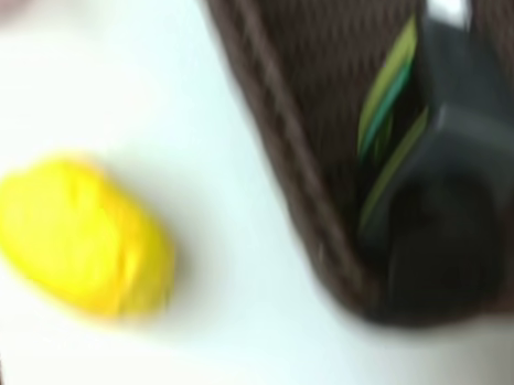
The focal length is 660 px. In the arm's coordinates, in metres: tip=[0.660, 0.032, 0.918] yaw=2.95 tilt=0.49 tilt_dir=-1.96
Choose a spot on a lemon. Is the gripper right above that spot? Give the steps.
Lemon: at (74, 234)
Going straight down, the gripper lands at: (212, 296)
Offset right in the picture ≈ -0.055 m
Offset up in the picture ≈ 0.028 m
Picture right, in the arm's axes = (cos(yaw), sin(yaw)) = (cos(2.95), sin(2.95)) = (-0.982, 0.190)
Picture up, in the arm's axes = (-sin(yaw), cos(yaw)) = (-0.190, -0.982)
Move = offset right × picture right + offset up × picture up = -0.055 × (-0.982, 0.190) + 0.028 × (-0.190, -0.982) = (0.049, -0.038) m
New position = tip + move = (0.660, 0.032) + (0.049, -0.038) = (0.709, -0.006) m
Distance to move = √(0.049² + (-0.038)²) = 0.062 m
Lined up (within 0.02 m)? 0.062 ≥ 0.02, so no
